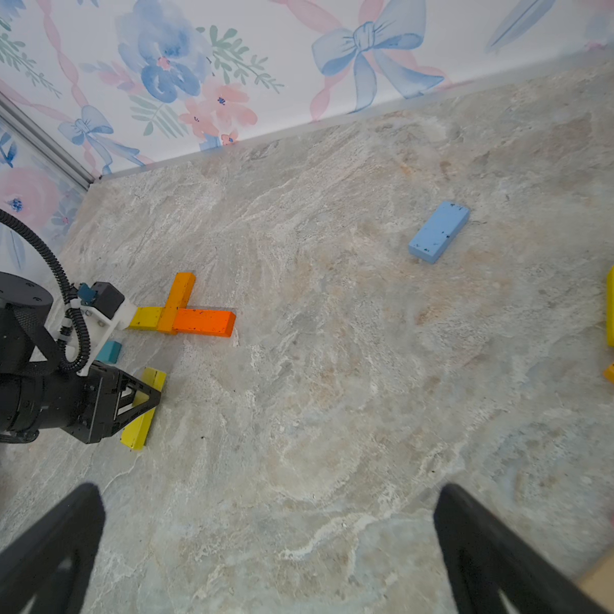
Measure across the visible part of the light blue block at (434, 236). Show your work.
True span ~ 6.8 cm
Edges: (419, 257), (458, 205)
Apparent span = sqrt((458 - 419)**2 + (257 - 205)**2) = 65 px
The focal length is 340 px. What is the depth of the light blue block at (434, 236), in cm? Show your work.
Depth = focal length * true span / apparent span = 340 * 6.8 / 65 = 35.6 cm
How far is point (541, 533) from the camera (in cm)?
24.6
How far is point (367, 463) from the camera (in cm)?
31.3
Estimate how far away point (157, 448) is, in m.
0.415
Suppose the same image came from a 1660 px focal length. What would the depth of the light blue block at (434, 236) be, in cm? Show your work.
Depth = focal length * true span / apparent span = 1660 * 6.8 / 65 = 173.7 cm
